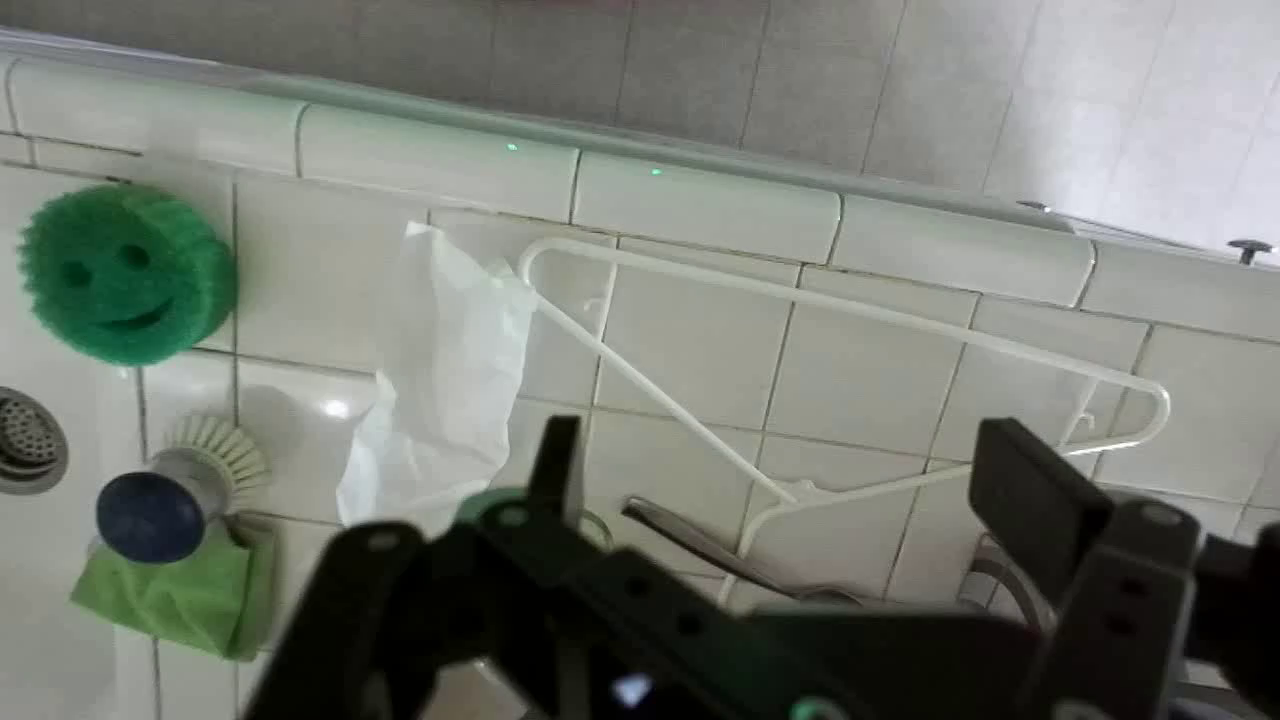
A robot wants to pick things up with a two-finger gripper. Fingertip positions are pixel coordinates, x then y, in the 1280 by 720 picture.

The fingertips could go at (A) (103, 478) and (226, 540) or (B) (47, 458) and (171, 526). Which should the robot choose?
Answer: A

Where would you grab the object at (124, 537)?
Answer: [[119, 450], [226, 546]]

